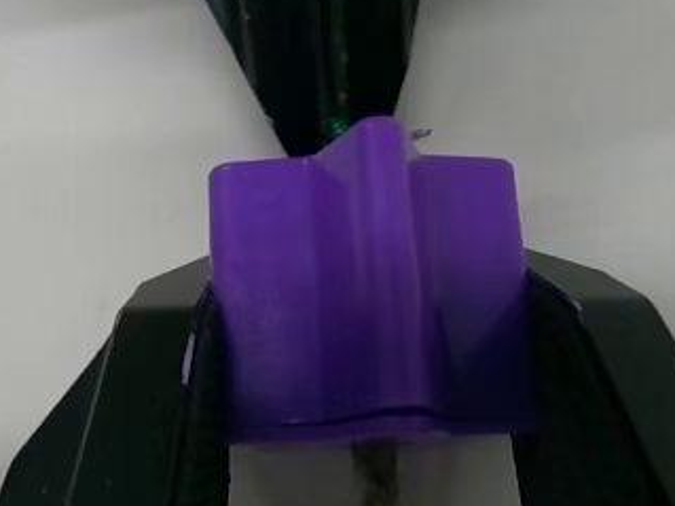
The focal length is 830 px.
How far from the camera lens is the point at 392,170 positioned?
0.079 metres

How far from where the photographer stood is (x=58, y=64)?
4.24 inches

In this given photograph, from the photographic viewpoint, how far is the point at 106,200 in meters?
0.103

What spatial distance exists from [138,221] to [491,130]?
46 millimetres

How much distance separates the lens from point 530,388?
0.081m

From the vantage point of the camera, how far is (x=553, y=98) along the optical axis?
109 millimetres

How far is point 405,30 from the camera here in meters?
0.093

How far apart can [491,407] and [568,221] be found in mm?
34

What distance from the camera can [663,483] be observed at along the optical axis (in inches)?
2.42

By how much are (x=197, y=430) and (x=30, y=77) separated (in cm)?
6.2

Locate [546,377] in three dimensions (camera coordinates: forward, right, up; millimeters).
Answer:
(79, 19, -11)

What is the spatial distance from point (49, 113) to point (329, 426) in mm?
58

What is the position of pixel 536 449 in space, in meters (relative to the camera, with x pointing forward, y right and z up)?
(0.082, 0.019, -0.019)

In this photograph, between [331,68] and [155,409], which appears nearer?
[155,409]

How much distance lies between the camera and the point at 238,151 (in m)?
0.105

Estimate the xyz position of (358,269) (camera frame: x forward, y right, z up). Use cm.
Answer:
(7.9, 0.2, -0.2)

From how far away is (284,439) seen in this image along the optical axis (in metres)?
0.078

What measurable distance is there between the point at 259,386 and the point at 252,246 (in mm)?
14

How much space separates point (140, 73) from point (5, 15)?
0.070ft

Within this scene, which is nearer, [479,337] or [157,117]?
[479,337]

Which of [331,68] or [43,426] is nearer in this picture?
[43,426]
